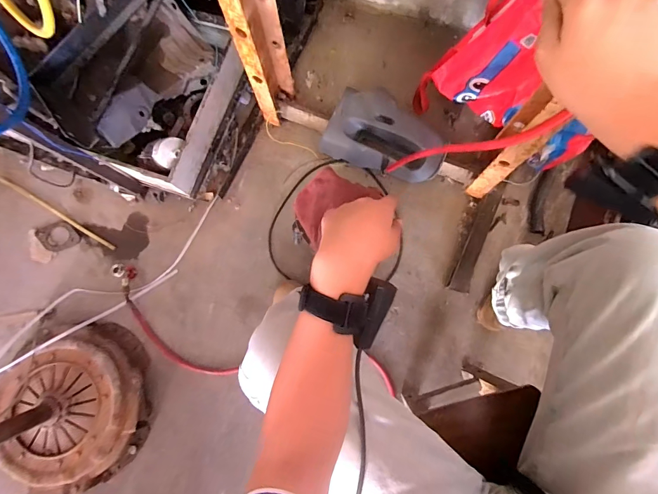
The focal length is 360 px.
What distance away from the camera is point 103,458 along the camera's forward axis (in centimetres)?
80.8

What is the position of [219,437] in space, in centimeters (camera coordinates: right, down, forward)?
(-25.0, 43.5, 84.2)

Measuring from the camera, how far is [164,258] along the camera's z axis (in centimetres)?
93.3

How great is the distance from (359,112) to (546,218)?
0.528m

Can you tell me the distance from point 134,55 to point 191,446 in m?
0.884

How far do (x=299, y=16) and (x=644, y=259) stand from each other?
3.313ft

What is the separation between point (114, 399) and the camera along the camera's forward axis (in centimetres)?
81.7

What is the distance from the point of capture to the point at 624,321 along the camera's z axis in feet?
1.273

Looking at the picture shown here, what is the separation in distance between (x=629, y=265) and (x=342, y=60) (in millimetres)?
851

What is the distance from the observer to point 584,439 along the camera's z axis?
40.9cm

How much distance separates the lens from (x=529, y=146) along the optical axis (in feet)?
2.065

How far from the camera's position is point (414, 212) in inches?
35.25

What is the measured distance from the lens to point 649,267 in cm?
38.2

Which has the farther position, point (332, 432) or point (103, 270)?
point (103, 270)

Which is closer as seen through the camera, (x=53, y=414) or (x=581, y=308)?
(x=581, y=308)

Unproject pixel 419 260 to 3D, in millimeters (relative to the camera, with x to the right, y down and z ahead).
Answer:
(223, 32, 866)

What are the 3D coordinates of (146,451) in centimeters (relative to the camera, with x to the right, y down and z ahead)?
(-42.2, 47.4, 86.0)

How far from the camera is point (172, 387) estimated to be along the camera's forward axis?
873mm

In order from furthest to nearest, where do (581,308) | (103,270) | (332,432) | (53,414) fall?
(103,270) > (53,414) > (581,308) > (332,432)

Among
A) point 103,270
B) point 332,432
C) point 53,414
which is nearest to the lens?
point 332,432

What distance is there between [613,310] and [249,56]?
2.420ft

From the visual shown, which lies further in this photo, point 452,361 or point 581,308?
point 452,361

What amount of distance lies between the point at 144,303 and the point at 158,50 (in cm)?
59.3
